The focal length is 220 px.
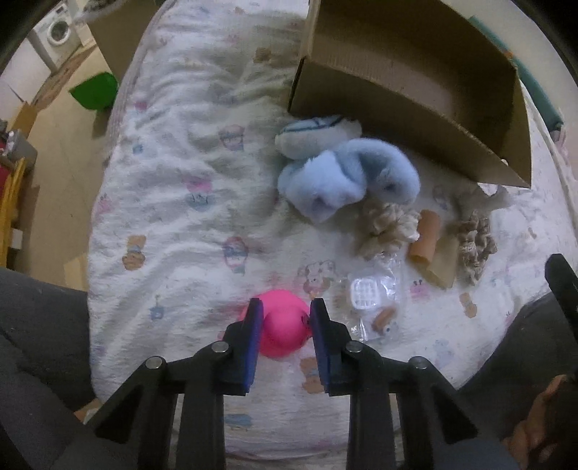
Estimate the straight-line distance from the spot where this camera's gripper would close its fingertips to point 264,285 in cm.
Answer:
2.8

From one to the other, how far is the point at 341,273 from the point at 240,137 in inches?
5.13

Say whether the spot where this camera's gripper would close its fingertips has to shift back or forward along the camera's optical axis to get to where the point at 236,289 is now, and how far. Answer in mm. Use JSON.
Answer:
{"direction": "forward", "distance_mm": 19}

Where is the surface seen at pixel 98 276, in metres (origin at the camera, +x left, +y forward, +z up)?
(0.143, 0.124, -0.024)

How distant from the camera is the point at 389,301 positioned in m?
0.157

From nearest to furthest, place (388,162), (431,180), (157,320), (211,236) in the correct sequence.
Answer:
1. (388,162)
2. (157,320)
3. (211,236)
4. (431,180)

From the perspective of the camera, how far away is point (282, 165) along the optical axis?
166mm

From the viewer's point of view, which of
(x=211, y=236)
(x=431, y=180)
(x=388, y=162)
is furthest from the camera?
(x=431, y=180)

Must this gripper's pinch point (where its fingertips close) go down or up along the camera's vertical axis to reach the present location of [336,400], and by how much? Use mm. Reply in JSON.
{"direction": "down", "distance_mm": 74}

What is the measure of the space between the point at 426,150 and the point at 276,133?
0.514 feet

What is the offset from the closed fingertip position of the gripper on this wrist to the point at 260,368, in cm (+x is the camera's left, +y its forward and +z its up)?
(1.7, 0.3, -4.8)

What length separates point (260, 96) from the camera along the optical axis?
18.0 centimetres

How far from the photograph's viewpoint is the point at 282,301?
136mm

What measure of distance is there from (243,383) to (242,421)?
0.091 m

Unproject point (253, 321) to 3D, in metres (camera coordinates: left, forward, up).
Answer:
(0.015, 0.098, -0.035)

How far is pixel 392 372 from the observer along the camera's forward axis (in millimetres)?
66

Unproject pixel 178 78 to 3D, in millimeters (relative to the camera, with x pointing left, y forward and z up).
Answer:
(111, 161, 173)

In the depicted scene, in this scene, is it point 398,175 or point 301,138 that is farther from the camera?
point 301,138

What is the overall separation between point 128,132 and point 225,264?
166 mm

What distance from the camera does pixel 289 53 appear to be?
192mm

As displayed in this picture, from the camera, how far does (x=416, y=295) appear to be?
6.47 inches

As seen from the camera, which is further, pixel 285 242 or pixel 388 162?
pixel 285 242

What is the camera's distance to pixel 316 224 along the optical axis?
0.164m

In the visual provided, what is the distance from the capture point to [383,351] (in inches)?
5.65

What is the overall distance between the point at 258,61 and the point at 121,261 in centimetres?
24.3

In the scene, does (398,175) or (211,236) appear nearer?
(398,175)

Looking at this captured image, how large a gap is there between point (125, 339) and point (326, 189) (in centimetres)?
16.7
